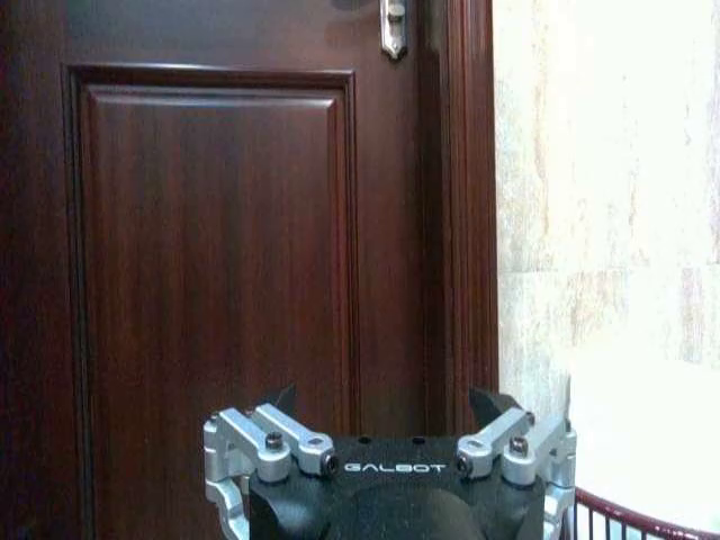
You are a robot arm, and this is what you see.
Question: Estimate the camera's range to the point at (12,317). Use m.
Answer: around 0.546 meters

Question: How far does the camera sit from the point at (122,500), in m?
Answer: around 0.577 meters

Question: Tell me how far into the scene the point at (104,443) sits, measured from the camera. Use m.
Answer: around 0.571 meters

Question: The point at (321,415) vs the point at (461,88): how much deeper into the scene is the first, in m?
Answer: around 0.089 meters

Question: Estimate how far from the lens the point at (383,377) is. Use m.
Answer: around 0.636 meters

